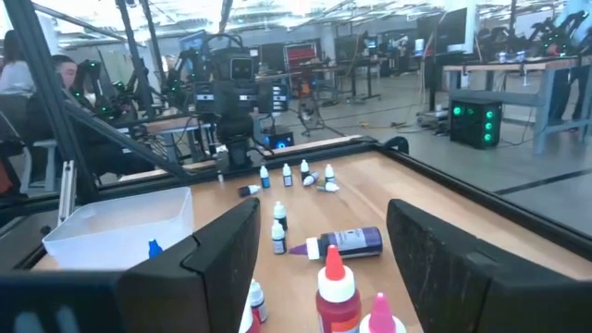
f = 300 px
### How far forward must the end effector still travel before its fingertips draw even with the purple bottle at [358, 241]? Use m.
0.224 m.

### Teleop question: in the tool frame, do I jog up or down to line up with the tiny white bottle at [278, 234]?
Down.

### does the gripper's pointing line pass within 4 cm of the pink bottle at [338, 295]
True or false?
False.

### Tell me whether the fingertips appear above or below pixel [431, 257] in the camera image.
Above.

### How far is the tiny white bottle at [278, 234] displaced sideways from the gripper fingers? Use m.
Left 0.034 m.

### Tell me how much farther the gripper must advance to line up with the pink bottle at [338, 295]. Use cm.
7.2 cm.

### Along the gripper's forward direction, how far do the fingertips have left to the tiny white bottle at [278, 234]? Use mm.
257 mm.

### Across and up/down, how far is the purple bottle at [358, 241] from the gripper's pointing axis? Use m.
Right 0.069 m, then down 0.169 m.

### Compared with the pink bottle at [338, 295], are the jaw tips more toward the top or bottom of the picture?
Top.

